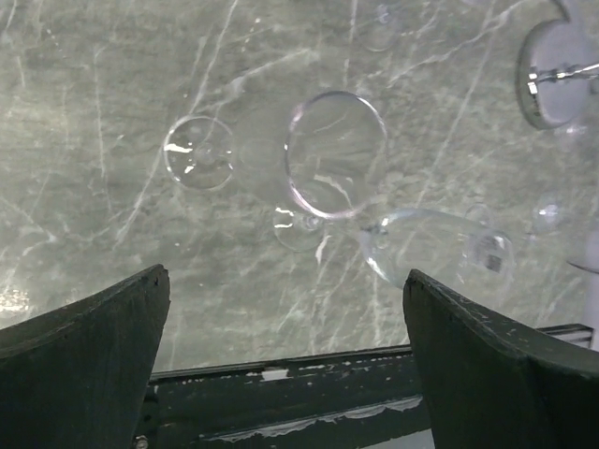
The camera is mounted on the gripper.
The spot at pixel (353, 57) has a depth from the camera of 16.2 in.
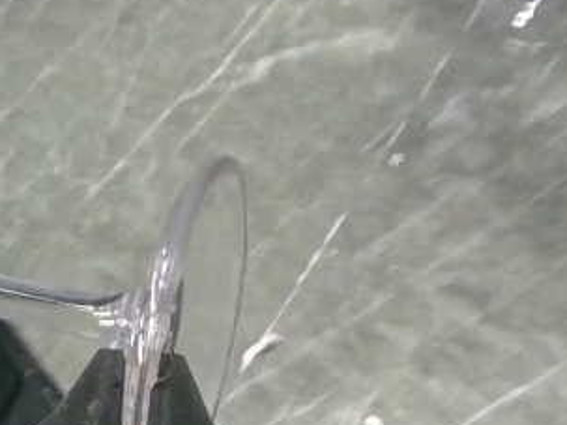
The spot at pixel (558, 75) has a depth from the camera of 16.7 in.
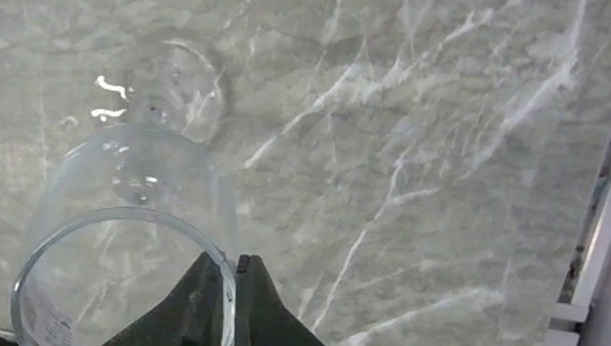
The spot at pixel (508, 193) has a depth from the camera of 14.1 in.
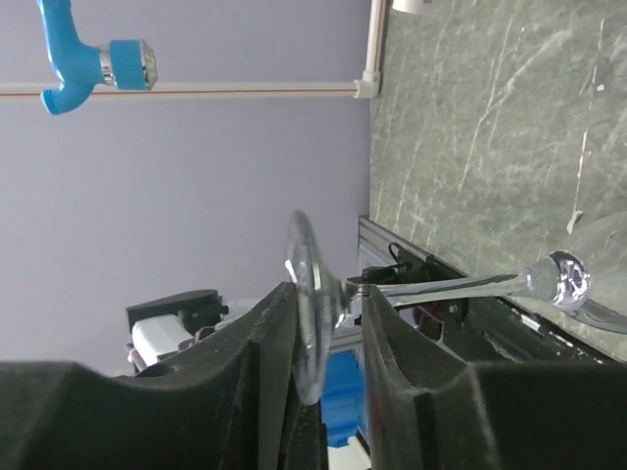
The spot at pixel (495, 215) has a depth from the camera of 21.3 in.
